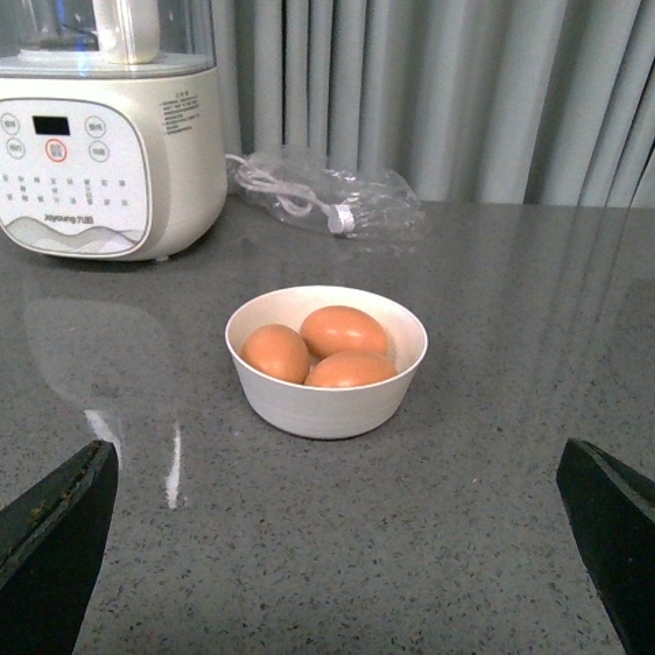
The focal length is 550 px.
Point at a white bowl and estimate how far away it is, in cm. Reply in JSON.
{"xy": [302, 410], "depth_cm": 29.1}
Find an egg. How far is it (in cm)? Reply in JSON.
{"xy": [274, 348], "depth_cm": 31.5}
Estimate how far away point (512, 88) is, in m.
0.65
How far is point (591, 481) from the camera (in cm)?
9.1
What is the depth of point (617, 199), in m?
0.70
